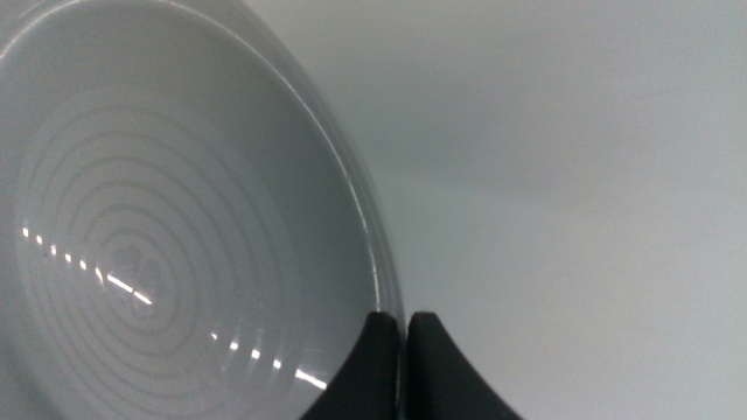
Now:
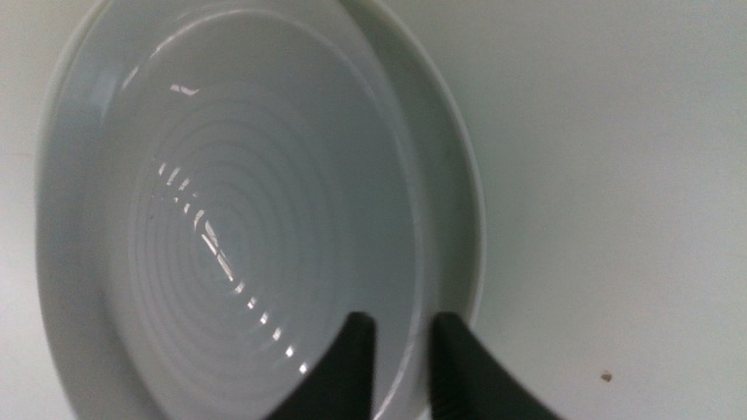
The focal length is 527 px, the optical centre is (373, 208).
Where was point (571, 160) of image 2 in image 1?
[403, 177]
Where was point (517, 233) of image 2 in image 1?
[382, 225]
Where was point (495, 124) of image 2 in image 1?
[358, 161]
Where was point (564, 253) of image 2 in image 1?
[408, 233]
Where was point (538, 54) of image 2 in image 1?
[374, 118]
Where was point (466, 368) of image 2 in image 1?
on the gripper
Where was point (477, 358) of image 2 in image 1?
on the gripper
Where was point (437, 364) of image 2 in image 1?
on the gripper
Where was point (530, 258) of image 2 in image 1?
[391, 239]
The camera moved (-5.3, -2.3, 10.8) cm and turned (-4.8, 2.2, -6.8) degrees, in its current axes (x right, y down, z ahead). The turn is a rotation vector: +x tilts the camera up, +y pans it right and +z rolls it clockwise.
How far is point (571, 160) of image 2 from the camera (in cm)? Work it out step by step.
In image 1: (403, 177)
Lens distortion: small
Without the rotation = (403, 177) rotated by (4.8, -2.2, 6.8) degrees = (389, 135)
Parallax in x = 389 − 571 = -182 px
Pixels from centre = 389 − 373 = 16 px
Depth = (focal length × move right − pixels from centre × move ahead) ÷ parallax = (527 × (-5.3) − 16 × 10.8) ÷ (-182) = (-2793.1 − 172.8) ÷ (-182) = -2965.9 ÷ (-182) = 16.3 cm
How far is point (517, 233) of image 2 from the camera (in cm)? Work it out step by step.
In image 1: (382, 225)
Lens distortion: small
Without the rotation = (382, 225) rotated by (4.8, -2.2, 6.8) degrees = (362, 181)
Parallax in x = 362 − 517 = -155 px
Pixels from centre = 362 − 373 = -11 px
Depth = (focal length × move right − pixels from centre × move ahead) ÷ parallax = (527 × (-5.3) − (-11) × 10.8) ÷ (-155) = (-2793.1 − (-118.8)) ÷ (-155) = -2674.3 ÷ (-155) = 17.3 cm
